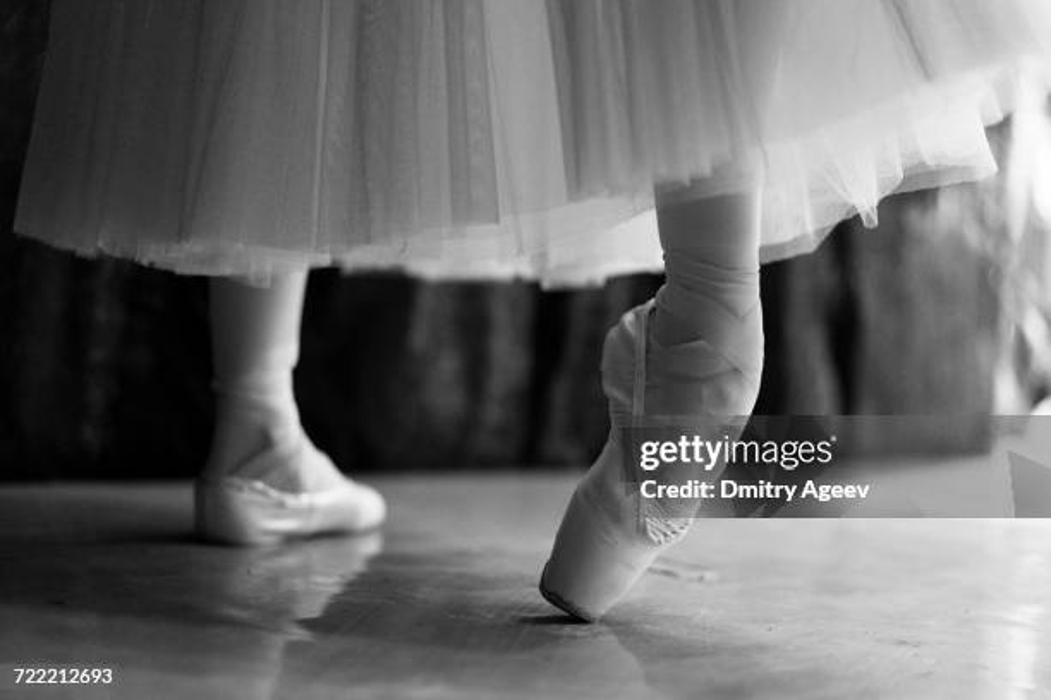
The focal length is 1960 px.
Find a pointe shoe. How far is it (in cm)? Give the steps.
Pixel: (605, 491)
Edges: (574, 615), (687, 343)
Size in pixels = √((687 - 574)² + (615 - 343)²) = 295 px
Physical size ≈ 21.0 cm
Depth = focal length × physical size / size in pixels = 1960 × 21.0 / 295 = 139.5 cm
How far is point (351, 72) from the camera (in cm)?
139.2
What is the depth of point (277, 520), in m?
1.806
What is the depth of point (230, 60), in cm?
141.4
